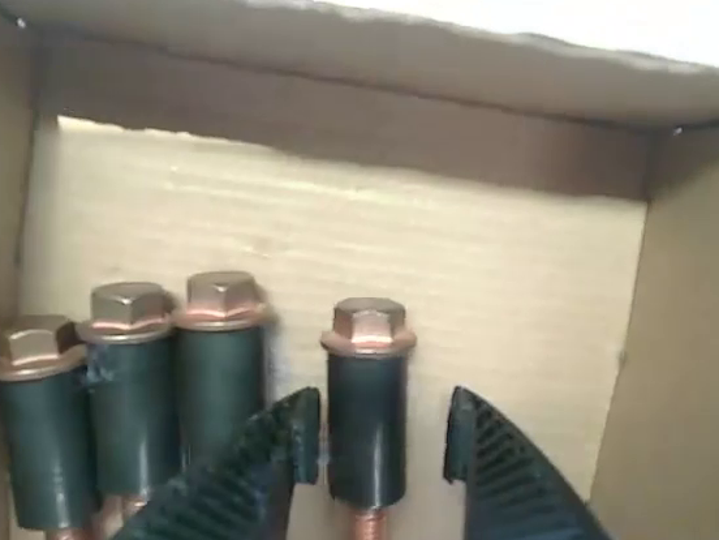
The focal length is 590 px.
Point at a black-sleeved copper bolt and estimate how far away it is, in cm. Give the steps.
Pixel: (369, 343)
Opposite edges: (330, 454), (404, 454)
Apparent size = 404 − 330 = 74 px
Real size ≈ 1.6 cm
Distance = focal length × real size / apparent size = 590 × 1.6 / 74 = 12.8 cm
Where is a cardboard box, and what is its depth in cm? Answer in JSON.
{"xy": [559, 202], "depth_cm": 13.6}
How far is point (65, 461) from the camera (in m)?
0.123
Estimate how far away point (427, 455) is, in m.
0.146
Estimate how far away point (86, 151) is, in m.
0.129
